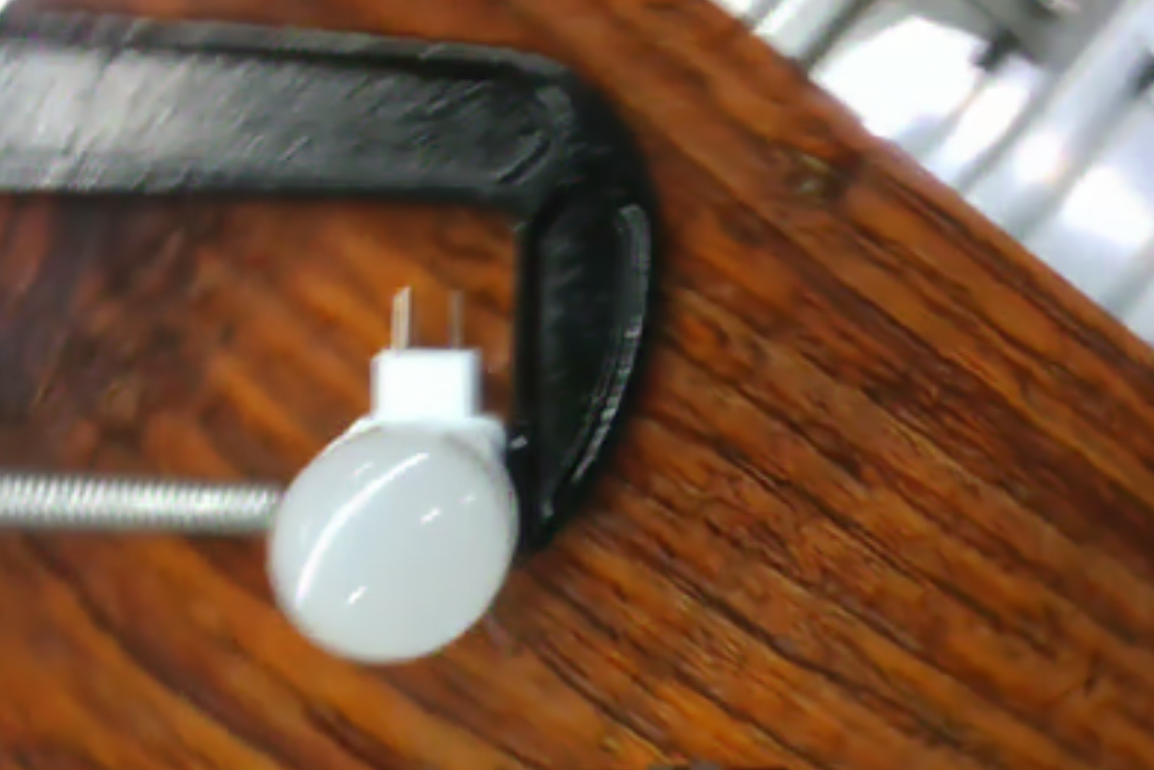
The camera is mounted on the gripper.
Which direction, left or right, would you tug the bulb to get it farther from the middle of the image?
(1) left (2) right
(1)
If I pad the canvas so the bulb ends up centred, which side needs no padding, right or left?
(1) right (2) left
(1)
